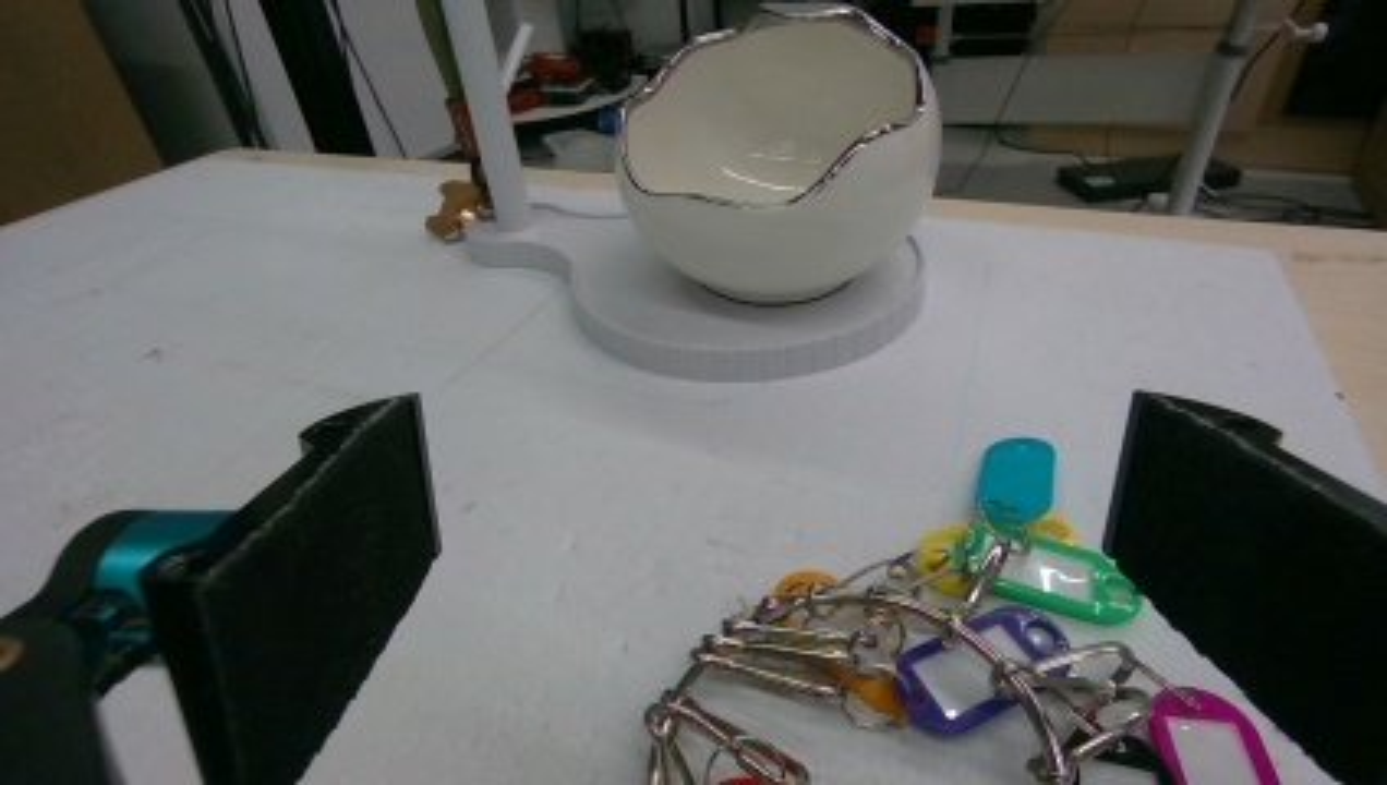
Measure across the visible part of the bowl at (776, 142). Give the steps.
Actual size ≈ 12.8 cm
Opposite edges: (674, 264), (898, 39)
Size in pixels = √((898 - 674)² + (264 - 39)²) = 317 px
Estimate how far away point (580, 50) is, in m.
3.04
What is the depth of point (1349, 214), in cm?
174.7
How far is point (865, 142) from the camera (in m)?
0.24
